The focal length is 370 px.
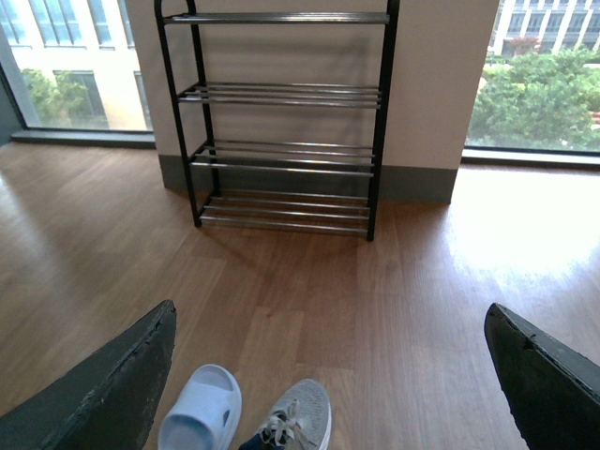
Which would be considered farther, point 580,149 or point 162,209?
point 580,149

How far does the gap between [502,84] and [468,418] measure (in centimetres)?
129.2

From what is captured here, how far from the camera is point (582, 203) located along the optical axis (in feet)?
4.032

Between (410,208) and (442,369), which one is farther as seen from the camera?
(410,208)

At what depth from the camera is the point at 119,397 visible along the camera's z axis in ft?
0.237

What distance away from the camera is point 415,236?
1044 mm

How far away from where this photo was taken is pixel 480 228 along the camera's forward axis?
1091mm

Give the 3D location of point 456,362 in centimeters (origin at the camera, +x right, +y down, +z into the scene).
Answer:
(28.8, 24.6, 68.7)

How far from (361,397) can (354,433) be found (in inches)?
2.56

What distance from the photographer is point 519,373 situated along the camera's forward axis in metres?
0.085

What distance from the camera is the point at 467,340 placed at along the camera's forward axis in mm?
727

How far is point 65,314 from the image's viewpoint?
0.783m

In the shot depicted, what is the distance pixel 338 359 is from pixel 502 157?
1.189 meters

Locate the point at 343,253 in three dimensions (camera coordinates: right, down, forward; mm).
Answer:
(112, 62, 969)

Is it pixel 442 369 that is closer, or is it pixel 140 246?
pixel 442 369

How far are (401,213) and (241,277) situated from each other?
55.8 cm

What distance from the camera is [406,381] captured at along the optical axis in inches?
25.81
